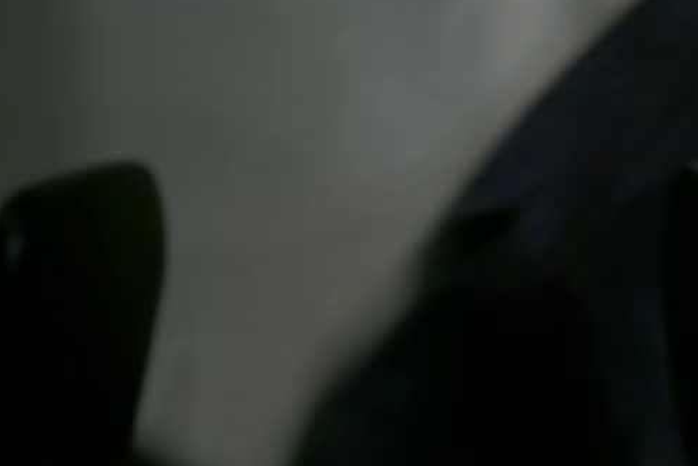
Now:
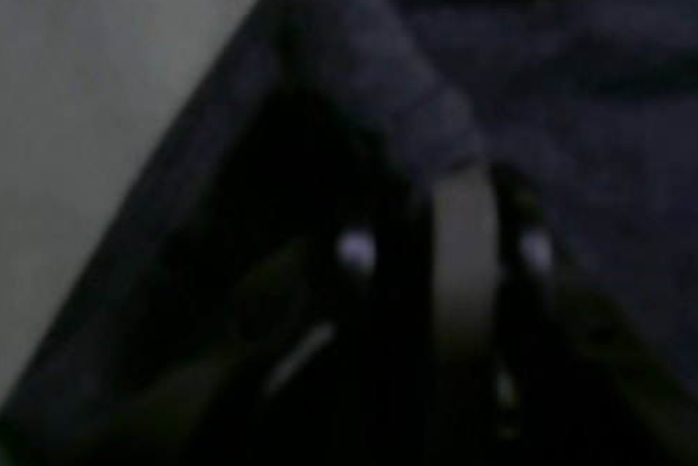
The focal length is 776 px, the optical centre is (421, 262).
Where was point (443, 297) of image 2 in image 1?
moved
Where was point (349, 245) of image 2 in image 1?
moved
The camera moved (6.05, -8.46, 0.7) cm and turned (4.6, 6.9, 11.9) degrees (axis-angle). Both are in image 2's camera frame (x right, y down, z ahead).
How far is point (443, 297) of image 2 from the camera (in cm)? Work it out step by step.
Match in image 1: it moved, so can't triangulate
Depth by eye: about 10.0 cm
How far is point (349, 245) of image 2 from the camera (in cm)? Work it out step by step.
Match in image 1: it moved, so can't triangulate
Depth by eye: about 9.9 cm
